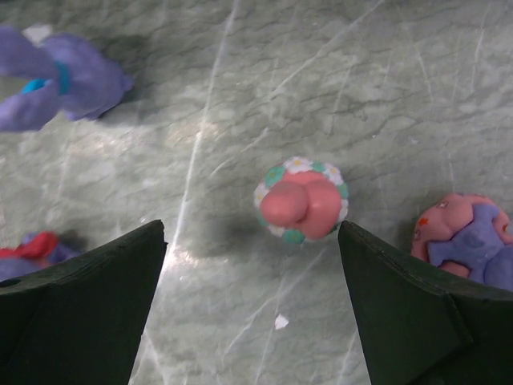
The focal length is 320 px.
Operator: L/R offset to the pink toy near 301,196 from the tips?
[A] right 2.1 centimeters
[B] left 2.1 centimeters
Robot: [A] right 2.1 centimeters
